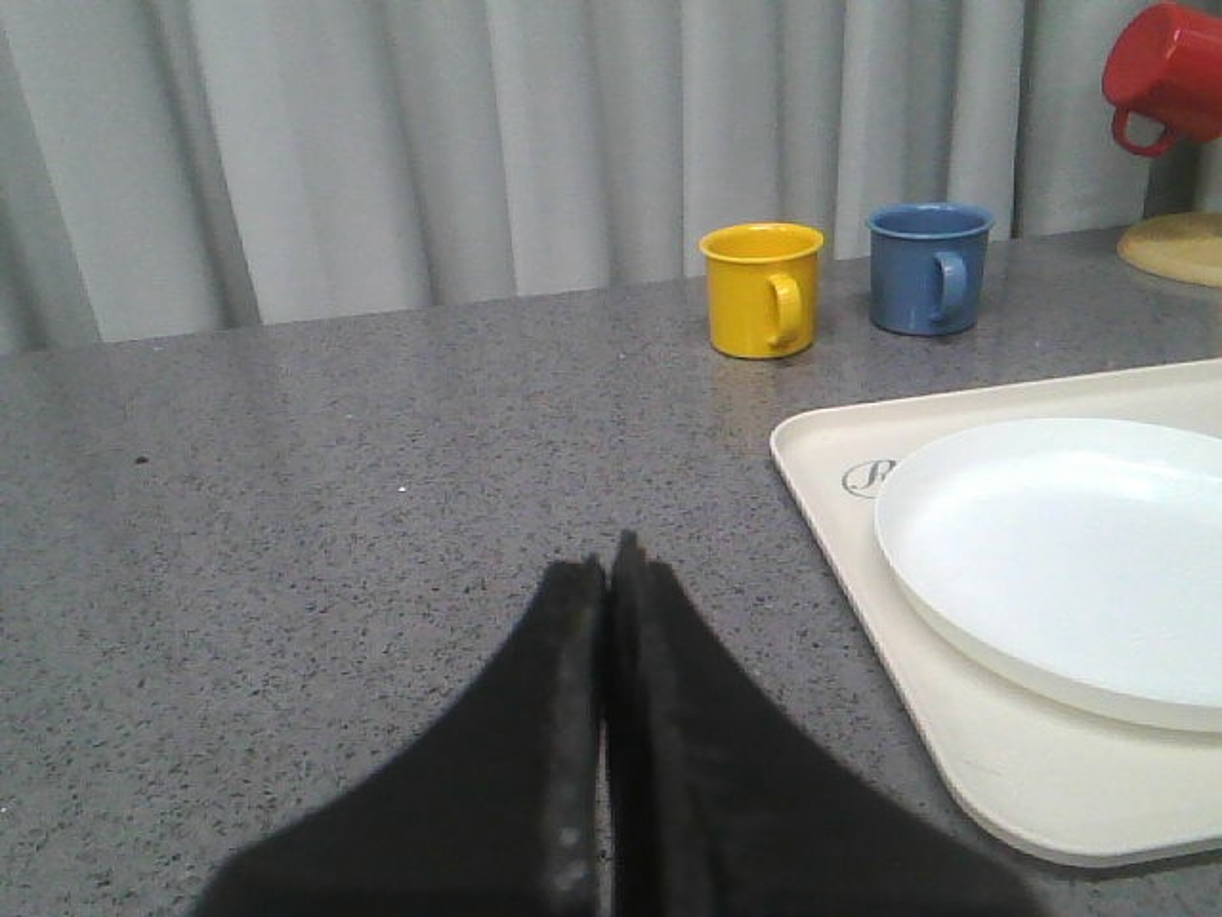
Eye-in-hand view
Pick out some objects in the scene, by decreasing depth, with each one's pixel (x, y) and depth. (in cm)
red mug: [1165, 65]; 58.0 cm
blue mug: [927, 260]; 56.7 cm
yellow mug: [762, 277]; 55.3 cm
white plate: [1079, 562]; 37.3 cm
beige tray: [1056, 782]; 28.3 cm

